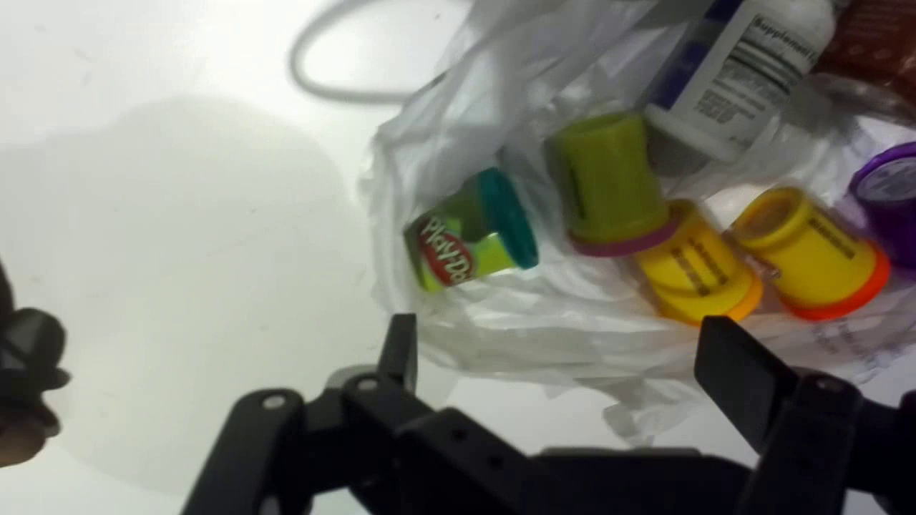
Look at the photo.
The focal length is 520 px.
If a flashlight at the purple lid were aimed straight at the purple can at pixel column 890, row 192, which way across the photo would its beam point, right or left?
right
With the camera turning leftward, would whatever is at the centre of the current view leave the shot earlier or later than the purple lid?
later
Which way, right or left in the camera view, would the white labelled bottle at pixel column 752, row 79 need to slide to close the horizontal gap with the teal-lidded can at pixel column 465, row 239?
left
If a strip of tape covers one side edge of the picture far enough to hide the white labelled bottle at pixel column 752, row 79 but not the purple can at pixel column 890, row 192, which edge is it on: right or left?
left
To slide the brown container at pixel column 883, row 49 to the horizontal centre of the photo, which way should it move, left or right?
left
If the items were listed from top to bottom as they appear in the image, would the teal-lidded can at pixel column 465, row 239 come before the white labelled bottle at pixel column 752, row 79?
no
